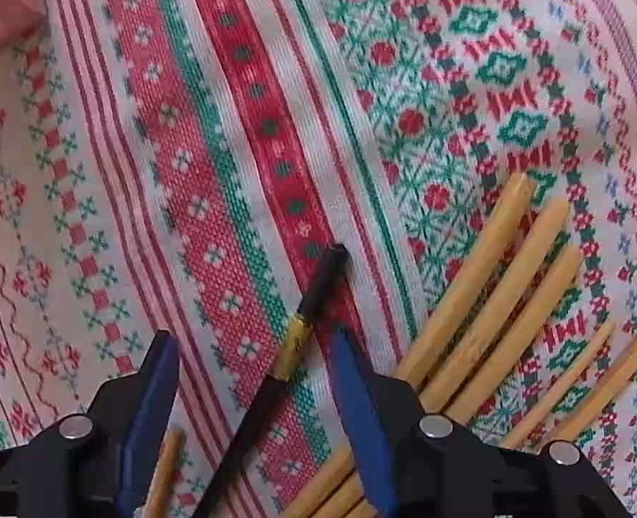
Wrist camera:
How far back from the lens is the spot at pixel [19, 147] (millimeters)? 130 mm
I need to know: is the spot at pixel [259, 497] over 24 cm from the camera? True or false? false
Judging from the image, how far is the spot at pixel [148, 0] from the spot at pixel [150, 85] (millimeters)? 32 mm
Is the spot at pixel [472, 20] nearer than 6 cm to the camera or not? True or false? false
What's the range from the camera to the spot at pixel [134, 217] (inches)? 5.2 in
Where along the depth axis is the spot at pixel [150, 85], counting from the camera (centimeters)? 12.5 cm
